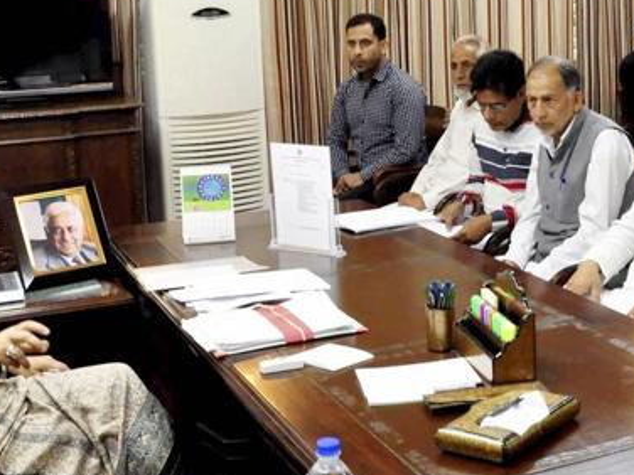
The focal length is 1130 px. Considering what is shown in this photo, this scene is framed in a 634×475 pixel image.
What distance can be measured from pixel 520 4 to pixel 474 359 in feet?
14.0

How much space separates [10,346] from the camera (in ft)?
6.75

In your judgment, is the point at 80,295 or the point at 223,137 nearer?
the point at 80,295

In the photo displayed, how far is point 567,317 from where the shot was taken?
238 cm

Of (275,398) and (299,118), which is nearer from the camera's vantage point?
(275,398)

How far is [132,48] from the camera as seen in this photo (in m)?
5.19

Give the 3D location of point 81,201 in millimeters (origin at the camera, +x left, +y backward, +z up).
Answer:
(652, -3125, 100)

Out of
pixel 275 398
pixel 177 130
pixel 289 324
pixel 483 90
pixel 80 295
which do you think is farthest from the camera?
pixel 177 130

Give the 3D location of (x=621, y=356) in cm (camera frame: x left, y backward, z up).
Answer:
(-58, -212, -22)

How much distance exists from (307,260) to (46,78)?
7.33 feet

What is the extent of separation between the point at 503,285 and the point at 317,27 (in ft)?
11.6

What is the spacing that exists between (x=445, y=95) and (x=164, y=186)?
168 centimetres

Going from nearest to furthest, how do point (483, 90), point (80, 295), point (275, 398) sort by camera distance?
1. point (275, 398)
2. point (80, 295)
3. point (483, 90)

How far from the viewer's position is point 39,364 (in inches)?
98.7

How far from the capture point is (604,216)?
3.31 m

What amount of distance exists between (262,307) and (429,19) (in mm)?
3526

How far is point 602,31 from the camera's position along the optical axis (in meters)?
6.29

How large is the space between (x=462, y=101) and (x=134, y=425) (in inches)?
95.7

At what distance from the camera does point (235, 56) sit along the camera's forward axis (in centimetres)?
495

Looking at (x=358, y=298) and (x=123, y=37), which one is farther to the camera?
(x=123, y=37)

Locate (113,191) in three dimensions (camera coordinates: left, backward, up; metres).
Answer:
(0.86, -4.77, 0.20)

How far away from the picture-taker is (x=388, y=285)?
8.95 ft

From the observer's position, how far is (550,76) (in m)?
3.39
